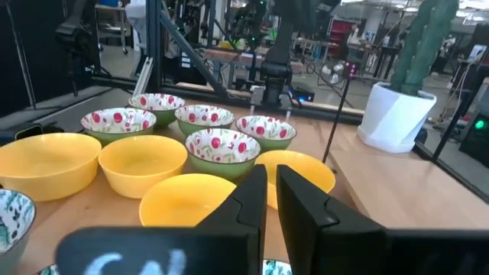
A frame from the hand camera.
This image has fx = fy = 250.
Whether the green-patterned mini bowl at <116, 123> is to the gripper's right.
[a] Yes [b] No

b

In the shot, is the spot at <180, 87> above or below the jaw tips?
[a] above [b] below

a

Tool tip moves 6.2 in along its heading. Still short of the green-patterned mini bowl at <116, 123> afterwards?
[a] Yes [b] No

a

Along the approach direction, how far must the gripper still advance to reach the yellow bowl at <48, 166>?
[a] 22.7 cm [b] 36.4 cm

a

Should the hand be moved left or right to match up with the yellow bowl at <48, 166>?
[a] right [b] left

b

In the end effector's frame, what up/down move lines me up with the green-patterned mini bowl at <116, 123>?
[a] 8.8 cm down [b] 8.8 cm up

a

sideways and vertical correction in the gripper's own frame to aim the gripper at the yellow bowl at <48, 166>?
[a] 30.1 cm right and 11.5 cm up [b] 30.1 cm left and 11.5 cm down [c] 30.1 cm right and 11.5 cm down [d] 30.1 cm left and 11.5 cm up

b

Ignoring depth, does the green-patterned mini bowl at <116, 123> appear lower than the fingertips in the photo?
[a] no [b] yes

a

